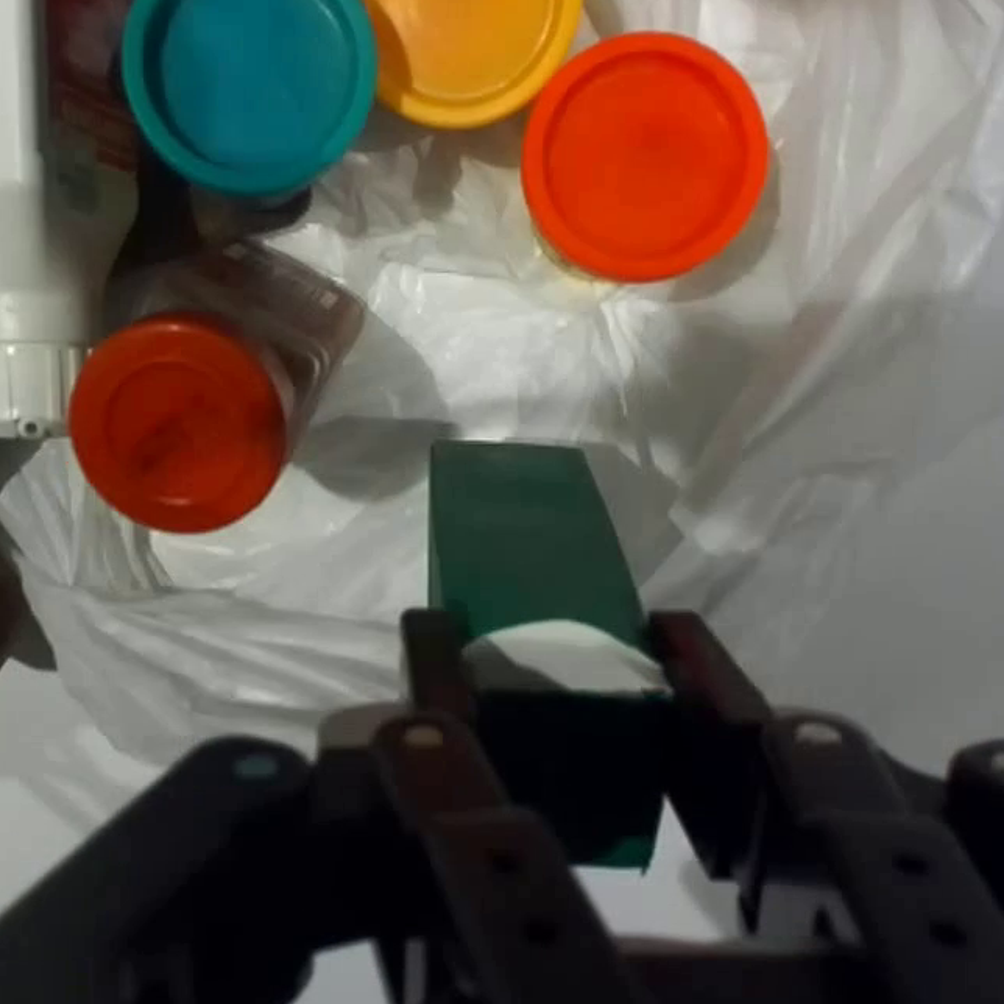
1. To line the red-orange lid at (644, 144) up horizontally with the yellow lid at (471, 19) in the image, which way should it not slide, left or right?
Right
2. If an object at the centre and the teal lid at (250, 50) were listed from right to left, would the teal lid at (250, 50) be listed before or after the centre object?
After
3. Sharing only one half of the picture, left or right, which half would mostly show the teal lid at (250, 50)?
Left
4. If you edit the photo so the yellow lid at (471, 19) and the red-orange lid at (644, 144) trade places, would the yellow lid at (471, 19) then be on the right or left of the red-orange lid at (644, 144)?
Right
